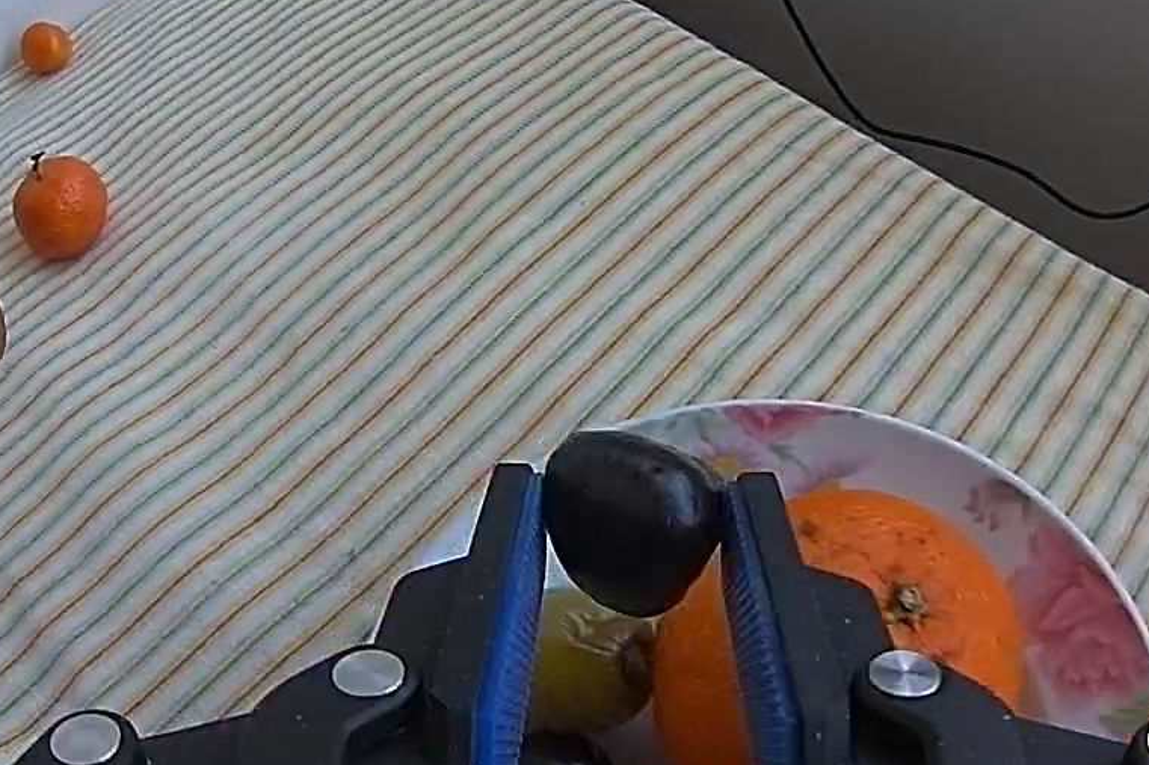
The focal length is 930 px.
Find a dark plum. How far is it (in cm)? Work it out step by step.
Position in the image: (628, 518)
Opposite edges: (544, 474), (707, 564)
Span in pixels = sqrt((707 - 544)^2 + (564 - 474)^2) = 186 px
Physical span: about 2.4 cm
Depth = focal length * physical span / span in pixels = 930 * 2.4 / 186 = 12.0 cm
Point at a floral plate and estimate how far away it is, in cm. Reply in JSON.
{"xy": [1086, 593], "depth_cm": 18.3}
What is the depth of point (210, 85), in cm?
36.0
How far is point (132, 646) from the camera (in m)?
0.208
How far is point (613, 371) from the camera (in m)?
0.263
